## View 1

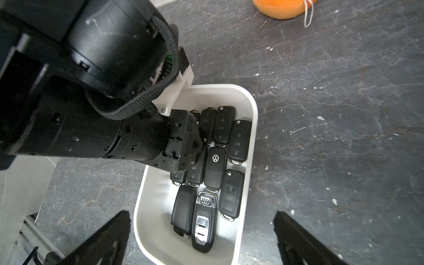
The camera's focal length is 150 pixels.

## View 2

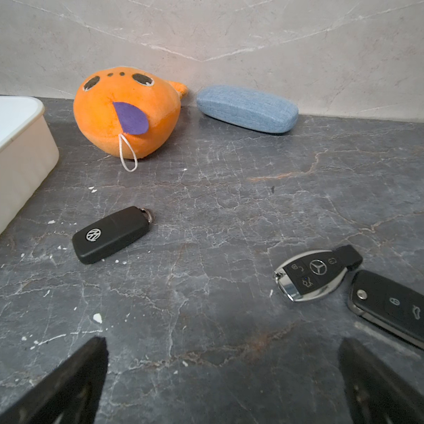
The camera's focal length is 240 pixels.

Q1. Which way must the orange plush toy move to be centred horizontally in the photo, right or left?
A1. Right

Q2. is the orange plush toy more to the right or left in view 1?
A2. Right

